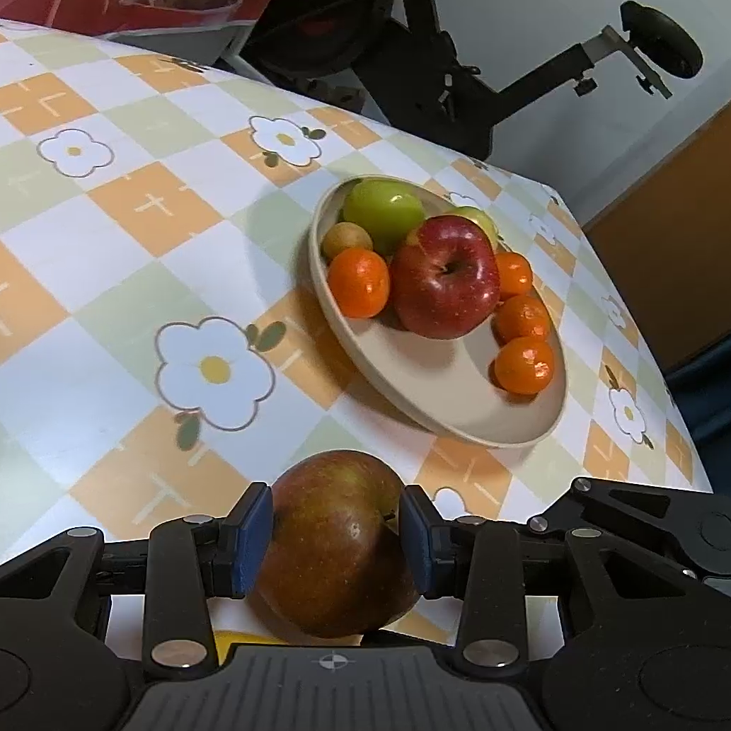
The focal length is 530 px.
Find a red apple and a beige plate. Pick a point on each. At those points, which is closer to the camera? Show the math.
Red apple: at (445, 272), depth ≈ 26.7 cm
Beige plate: at (437, 381), depth ≈ 29.5 cm
Comparison: 26.7 < 29.5
Closer to the camera: red apple
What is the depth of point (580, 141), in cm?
122.3
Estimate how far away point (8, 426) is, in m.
0.168
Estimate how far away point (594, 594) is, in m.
0.069
